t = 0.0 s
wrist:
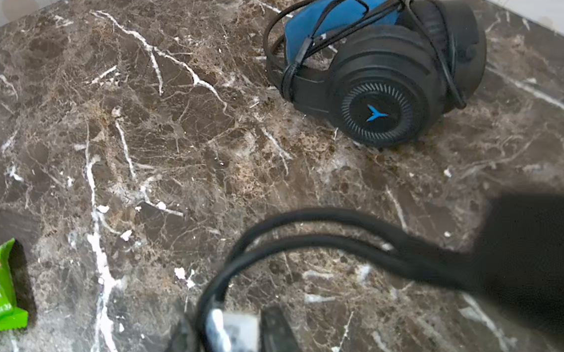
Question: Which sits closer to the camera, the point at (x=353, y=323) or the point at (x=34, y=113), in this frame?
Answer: the point at (x=353, y=323)

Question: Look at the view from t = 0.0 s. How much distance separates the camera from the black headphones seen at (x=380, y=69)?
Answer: 0.271 m

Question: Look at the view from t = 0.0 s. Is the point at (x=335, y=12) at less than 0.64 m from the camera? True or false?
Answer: true

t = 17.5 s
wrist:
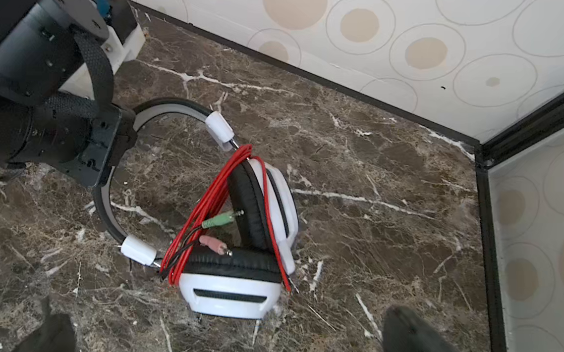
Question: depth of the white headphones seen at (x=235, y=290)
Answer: 0.291 m

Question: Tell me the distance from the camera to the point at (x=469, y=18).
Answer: 0.488 m

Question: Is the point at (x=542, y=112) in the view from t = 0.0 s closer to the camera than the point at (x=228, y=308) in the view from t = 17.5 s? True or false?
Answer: false

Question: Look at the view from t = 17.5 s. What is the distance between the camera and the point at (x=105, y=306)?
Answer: 0.357 m

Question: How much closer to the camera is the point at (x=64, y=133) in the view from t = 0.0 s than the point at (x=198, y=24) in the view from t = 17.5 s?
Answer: 0.236 m

